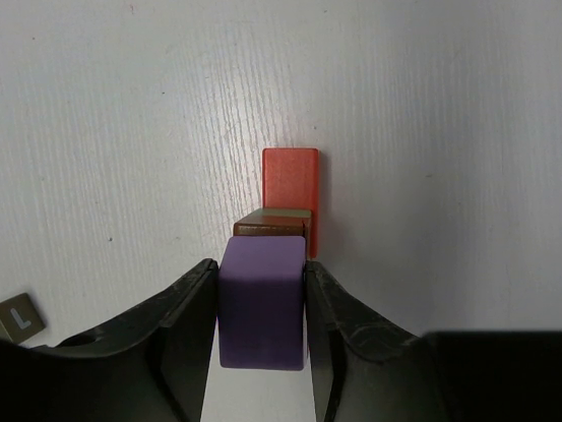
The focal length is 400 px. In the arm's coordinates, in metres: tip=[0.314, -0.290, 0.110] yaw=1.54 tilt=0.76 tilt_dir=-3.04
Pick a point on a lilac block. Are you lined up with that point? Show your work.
Lilac block: pixel (260, 272)
Spot straight below the gripper: (260, 270)
Gap right in the image ≈ 0.002 m
Gap up in the image ≈ 0.003 m
Image right, in the arm's axes = (cos(yaw), sin(yaw)) = (cos(1.54), sin(1.54)) = (0.031, 1.000)
Image up, in the arm's axes = (-sin(yaw), cos(yaw)) = (-1.000, 0.031)
Move = gap right * image right + gap up * image up = 0.002 * (0.031, 1.000) + 0.003 * (-1.000, 0.031) = (-0.003, 0.002) m
Goal = tip + move = (0.314, -0.290) + (-0.003, 0.002) = (0.311, -0.288) m
Distance to move = sqrt((-0.003)^2 + 0.002^2) = 0.004 m
Lined up (within 0.02 m)? 0.004 < 0.02, so yes
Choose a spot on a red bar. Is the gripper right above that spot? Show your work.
Red bar: pixel (290, 170)
Spot straight below the gripper: (260, 270)
Gap right in the image ≈ 0.004 m
Gap up in the image ≈ 0.037 m
Image right, in the arm's axes = (cos(yaw), sin(yaw)) = (cos(1.54), sin(1.54)) = (0.031, 1.000)
Image up, in the arm's axes = (-sin(yaw), cos(yaw)) = (-1.000, 0.031)
Move = gap right * image right + gap up * image up = 0.004 * (0.031, 1.000) + 0.037 * (-1.000, 0.031) = (-0.037, 0.005) m
Goal = tip + move = (0.314, -0.290) + (-0.037, 0.005) = (0.277, -0.285) m
Distance to move = sqrt((-0.037)^2 + 0.005^2) = 0.037 m
Lined up (within 0.02 m)? 0.037 >= 0.02, so no
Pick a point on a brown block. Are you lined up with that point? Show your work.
Brown block: pixel (12, 320)
Spot straight below the gripper: (260, 270)
Gap right in the image ≈ -0.177 m
Gap up in the image ≈ -0.058 m
Image right, in the arm's axes = (cos(yaw), sin(yaw)) = (cos(1.54), sin(1.54)) = (0.031, 1.000)
Image up, in the arm's axes = (-sin(yaw), cos(yaw)) = (-1.000, 0.031)
Move = gap right * image right + gap up * image up = -0.177 * (0.031, 1.000) + (-0.058) * (-1.000, 0.031) = (0.053, -0.179) m
Goal = tip + move = (0.314, -0.290) + (0.053, -0.179) = (0.367, -0.469) m
Distance to move = sqrt(0.053^2 + (-0.179)^2) = 0.187 m
Lined up (within 0.02 m)? 0.187 >= 0.02, so no
